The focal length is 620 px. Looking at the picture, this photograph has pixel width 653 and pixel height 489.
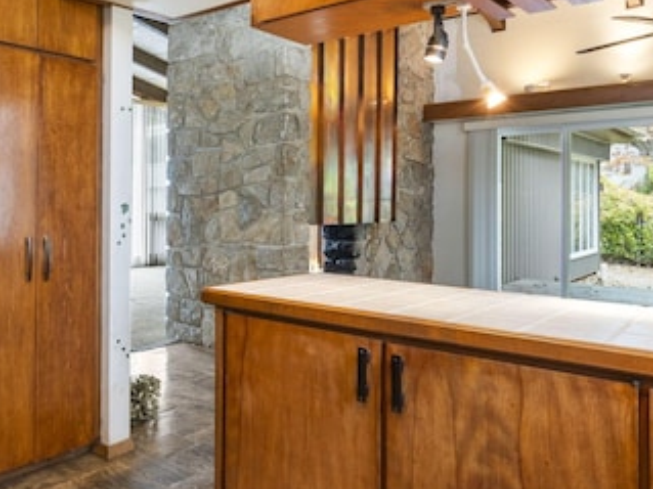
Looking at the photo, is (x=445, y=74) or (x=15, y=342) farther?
(x=445, y=74)

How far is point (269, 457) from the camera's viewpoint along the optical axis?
76.9 inches

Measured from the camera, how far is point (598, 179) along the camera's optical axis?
671 cm

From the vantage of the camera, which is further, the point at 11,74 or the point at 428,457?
the point at 11,74

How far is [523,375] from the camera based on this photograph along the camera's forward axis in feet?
4.96

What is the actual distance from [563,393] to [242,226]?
408 centimetres

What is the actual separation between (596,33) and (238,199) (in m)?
3.59

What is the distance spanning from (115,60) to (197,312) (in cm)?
311

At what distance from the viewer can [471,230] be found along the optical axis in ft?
22.2

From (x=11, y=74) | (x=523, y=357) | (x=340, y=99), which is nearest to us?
(x=523, y=357)

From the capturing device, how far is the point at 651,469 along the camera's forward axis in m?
1.39

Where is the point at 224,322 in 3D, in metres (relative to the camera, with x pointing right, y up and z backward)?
(-0.35, -0.26, -2.05)

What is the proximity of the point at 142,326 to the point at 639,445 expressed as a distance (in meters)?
5.75

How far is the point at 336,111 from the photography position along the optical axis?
474 centimetres

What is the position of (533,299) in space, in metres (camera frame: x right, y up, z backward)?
(0.62, -0.17, -2.03)

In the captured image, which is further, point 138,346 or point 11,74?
point 138,346

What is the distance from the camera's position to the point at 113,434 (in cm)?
301

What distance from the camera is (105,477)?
2793 millimetres

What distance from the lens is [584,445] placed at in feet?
4.77

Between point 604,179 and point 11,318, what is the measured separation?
591cm

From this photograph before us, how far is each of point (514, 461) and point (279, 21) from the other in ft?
5.29

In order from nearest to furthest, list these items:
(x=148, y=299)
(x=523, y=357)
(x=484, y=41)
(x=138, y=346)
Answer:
(x=523, y=357), (x=138, y=346), (x=484, y=41), (x=148, y=299)

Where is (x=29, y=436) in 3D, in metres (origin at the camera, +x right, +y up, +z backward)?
(-1.34, -0.87, -2.63)
